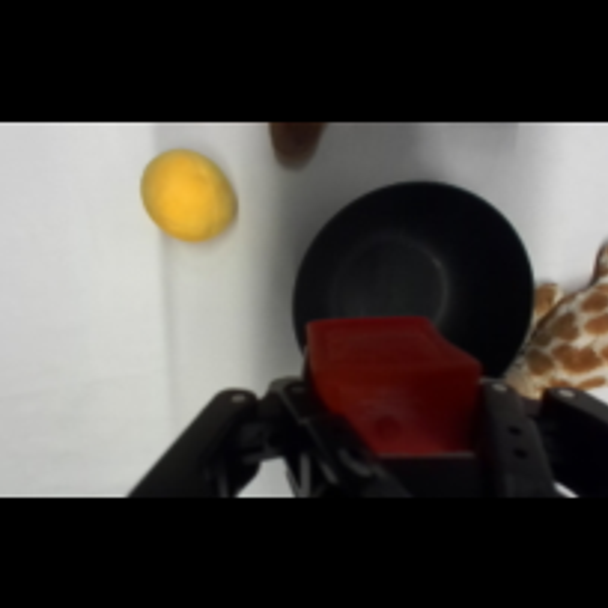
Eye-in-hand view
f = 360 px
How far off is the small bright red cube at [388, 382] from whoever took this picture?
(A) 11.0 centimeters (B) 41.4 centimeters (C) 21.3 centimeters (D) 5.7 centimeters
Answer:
(A) 11.0 centimeters
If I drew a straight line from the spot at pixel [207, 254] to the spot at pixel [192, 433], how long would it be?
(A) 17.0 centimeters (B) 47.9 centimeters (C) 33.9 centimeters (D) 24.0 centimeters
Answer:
(D) 24.0 centimeters
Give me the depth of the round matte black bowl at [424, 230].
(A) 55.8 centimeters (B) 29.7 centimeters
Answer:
(B) 29.7 centimeters
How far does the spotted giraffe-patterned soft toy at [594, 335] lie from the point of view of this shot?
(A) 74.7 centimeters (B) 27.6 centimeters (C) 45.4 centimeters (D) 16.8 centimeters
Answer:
(B) 27.6 centimeters
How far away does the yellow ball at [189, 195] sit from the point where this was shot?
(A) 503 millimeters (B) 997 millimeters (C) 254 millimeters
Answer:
(C) 254 millimeters
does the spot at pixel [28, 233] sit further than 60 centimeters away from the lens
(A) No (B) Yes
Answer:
(A) No
